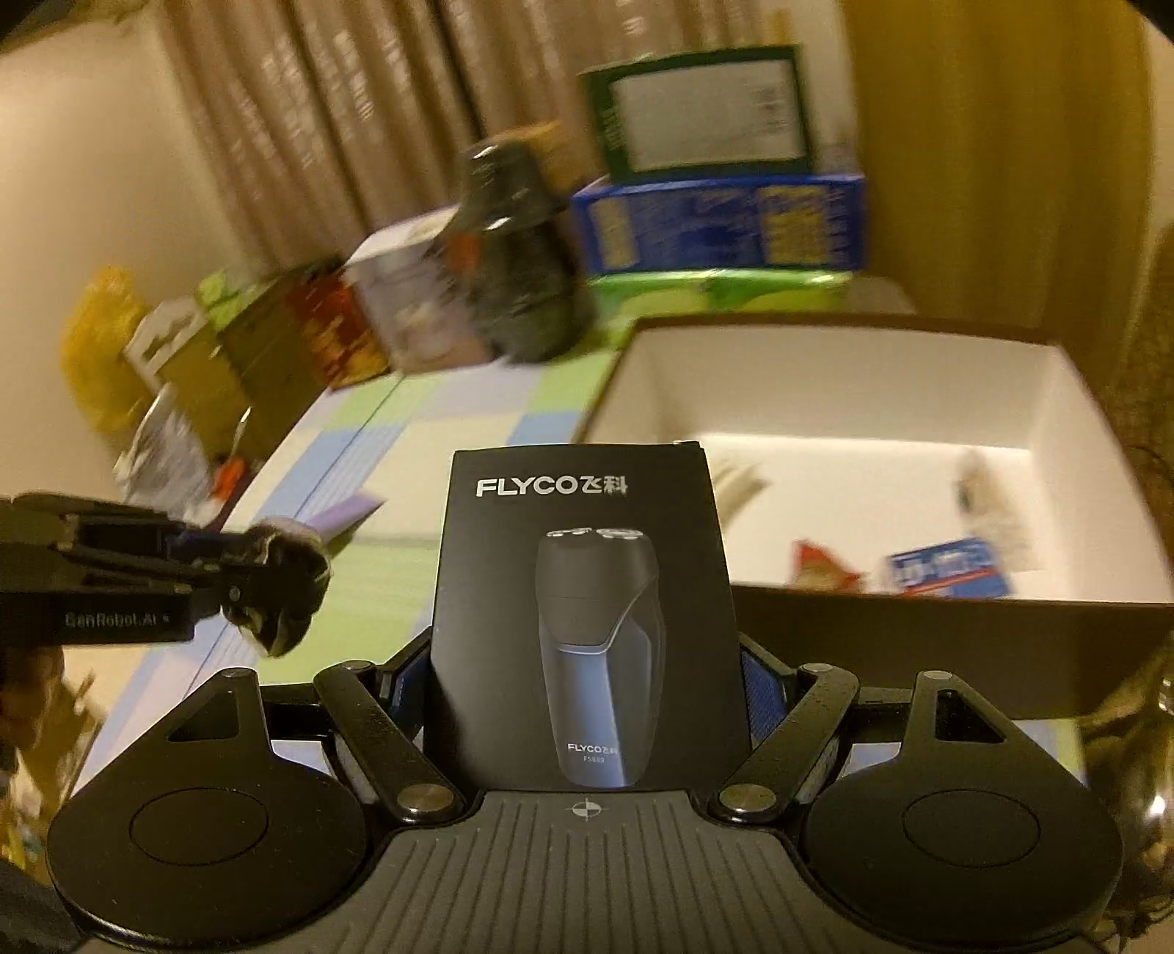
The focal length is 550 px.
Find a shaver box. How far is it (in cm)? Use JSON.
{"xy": [585, 634], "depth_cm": 11.5}
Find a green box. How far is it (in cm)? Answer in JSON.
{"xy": [715, 111], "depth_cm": 37.0}
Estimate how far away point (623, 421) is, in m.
0.376
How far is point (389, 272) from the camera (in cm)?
57.0
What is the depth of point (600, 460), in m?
0.142
